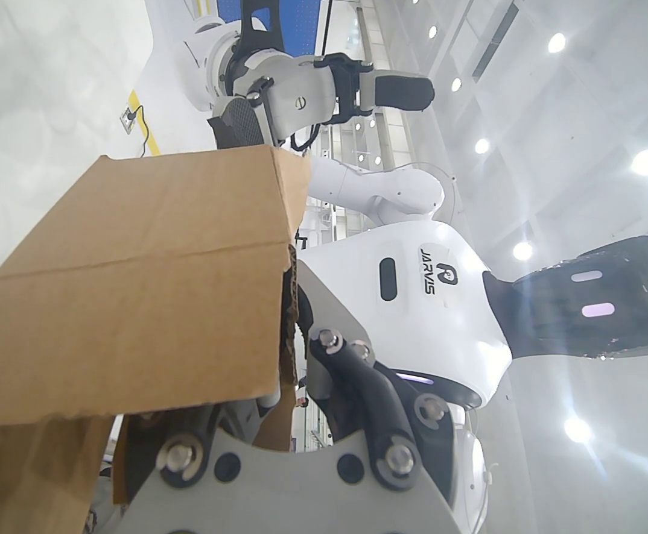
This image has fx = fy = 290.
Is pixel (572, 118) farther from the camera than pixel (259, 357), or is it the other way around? Pixel (572, 118).
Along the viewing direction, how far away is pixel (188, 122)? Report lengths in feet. Approximately 7.8 feet.
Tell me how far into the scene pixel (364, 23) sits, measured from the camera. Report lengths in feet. Approximately 19.3 feet.
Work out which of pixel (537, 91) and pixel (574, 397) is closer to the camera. Pixel (574, 397).
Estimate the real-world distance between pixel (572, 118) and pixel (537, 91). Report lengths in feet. Approximately 2.0 feet.
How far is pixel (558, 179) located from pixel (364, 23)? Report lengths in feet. Approximately 17.0 feet.
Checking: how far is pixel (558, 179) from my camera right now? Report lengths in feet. Approximately 10.7 feet.
